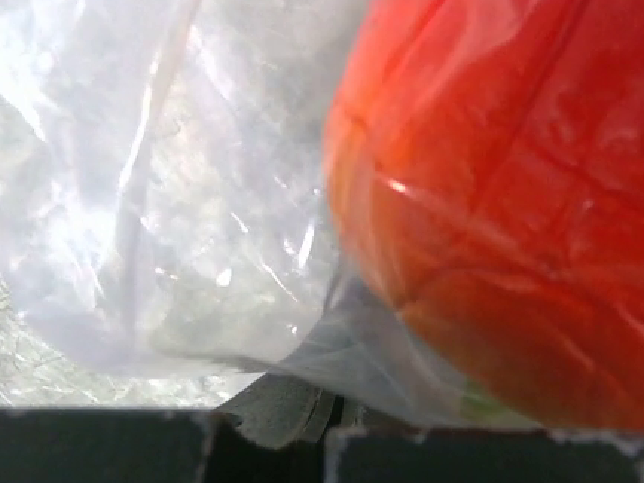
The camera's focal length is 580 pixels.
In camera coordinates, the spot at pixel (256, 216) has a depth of 0.140m.
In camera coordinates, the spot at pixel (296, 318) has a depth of 0.160m.
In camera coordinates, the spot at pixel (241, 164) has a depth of 0.132m.
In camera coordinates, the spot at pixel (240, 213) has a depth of 0.141m.
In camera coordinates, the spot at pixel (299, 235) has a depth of 0.141m.
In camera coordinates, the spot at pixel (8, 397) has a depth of 0.229m.
